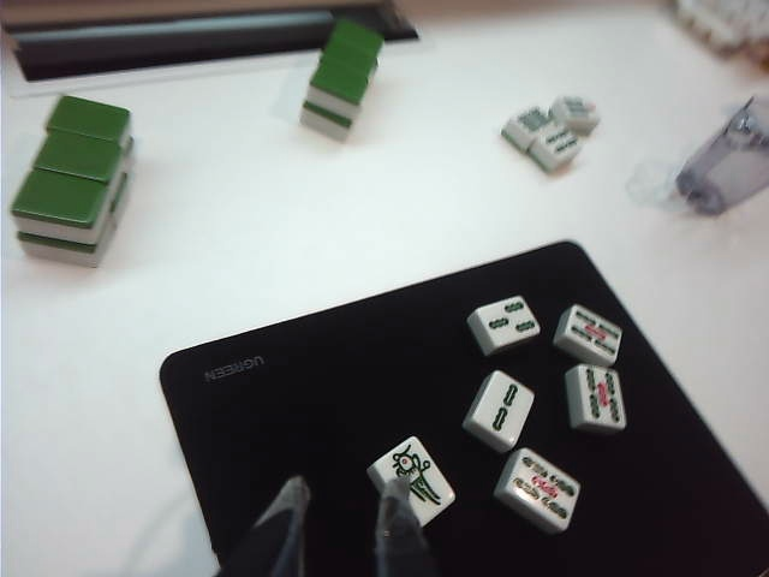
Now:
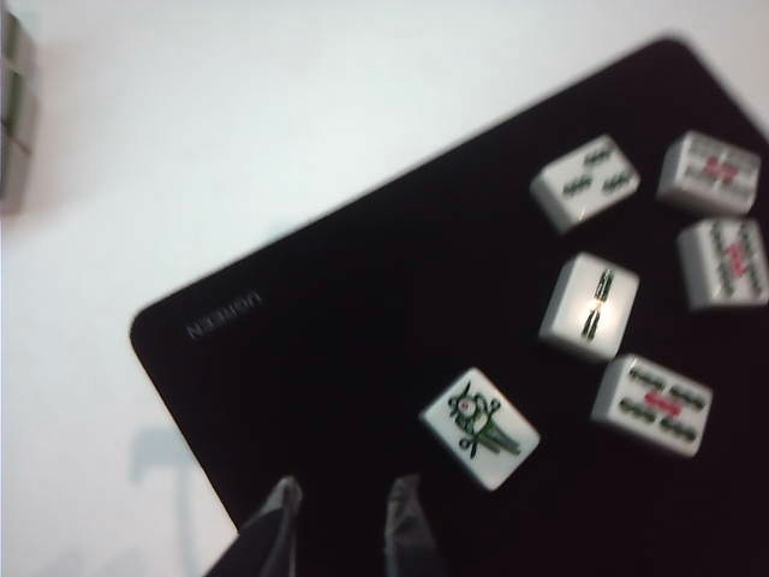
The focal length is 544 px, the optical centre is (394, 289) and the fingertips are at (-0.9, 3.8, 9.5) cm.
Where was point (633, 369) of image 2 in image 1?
[526, 457]
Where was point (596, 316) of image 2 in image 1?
[503, 415]
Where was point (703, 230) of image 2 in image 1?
[581, 369]
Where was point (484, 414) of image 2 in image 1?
[417, 470]
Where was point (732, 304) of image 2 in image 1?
[599, 424]
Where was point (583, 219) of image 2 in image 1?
[500, 347]
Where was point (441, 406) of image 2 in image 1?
[387, 459]
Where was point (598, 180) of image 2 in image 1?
[512, 322]
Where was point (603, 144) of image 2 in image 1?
[518, 301]
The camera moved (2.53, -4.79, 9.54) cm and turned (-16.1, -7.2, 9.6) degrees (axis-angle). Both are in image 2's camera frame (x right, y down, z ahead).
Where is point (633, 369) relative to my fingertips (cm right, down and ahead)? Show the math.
In image 1: (526, 457)
Lens distortion: small
Without the rotation = (526, 457) rotated by (16.1, 7.2, -9.6) degrees = (608, 273)
Shift in y = 273 - 369 = -96 px
Pixels from centre = 273 - 289 = -16 px
Depth = (focal length * move down - pixels from centre * move ahead) / shift = (544 * (-4.79) - (-16) * 9.54) / (-96) = (-2605.76 - (-152.64)) / (-96) = -2453.12 / (-96) = 25.6 cm
Right of the camera = (x - centre x) * depth / focal length = (633 - 394) * 25.6 / 544 = 11.2 cm
Down from the camera = (y - centre y) * depth / focal length = (369 - 289) * 25.6 / 544 = 3.8 cm
From the fingertips = (right, down, depth) - fingertips = (11.2, 3.8, 25.6) - (-0.9, 3.8, 9.5) = (12.1, 0.0, 16.1) cm
Would the fingertips close on that exact spot? no
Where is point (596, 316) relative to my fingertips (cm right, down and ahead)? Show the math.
In image 1: (503, 415)
Lens distortion: small
Without the rotation = (503, 415) rotated by (16.1, 7.2, -9.6) degrees = (581, 236)
Shift in y = 236 - 316 = -80 px
Pixels from centre = 236 - 289 = -53 px
Depth = (focal length * move down - pixels from centre * move ahead) / shift = (544 * (-4.79) - (-53) * 9.54) / (-80) = (-2605.76 - (-505.62)) / (-80) = -2100.14 / (-80) = 26.3 cm
Right of the camera = (x - centre x) * depth / focal length = (596 - 394) * 26.3 / 544 = 9.8 cm
Down from the camera = (y - centre y) * depth / focal length = (316 - 289) * 26.3 / 544 = 1.3 cm
From the fingertips = (right, down, depth) - fingertips = (9.8, 1.3, 26.3) - (-0.9, 3.8, 9.5) = (10.7, -2.5, 16.8) cm
Would the fingertips close on that exact spot? no
